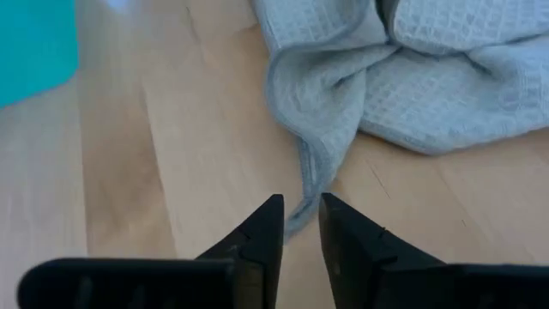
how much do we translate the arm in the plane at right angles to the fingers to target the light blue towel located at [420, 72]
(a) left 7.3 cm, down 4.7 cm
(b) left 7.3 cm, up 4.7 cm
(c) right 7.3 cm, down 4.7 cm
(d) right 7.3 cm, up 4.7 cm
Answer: d
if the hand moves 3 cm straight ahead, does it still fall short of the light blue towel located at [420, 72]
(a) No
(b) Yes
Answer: b
